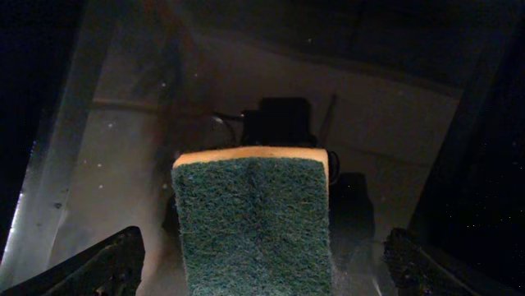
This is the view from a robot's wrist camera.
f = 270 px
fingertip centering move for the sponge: 3 millimeters to the left and 13 millimeters up
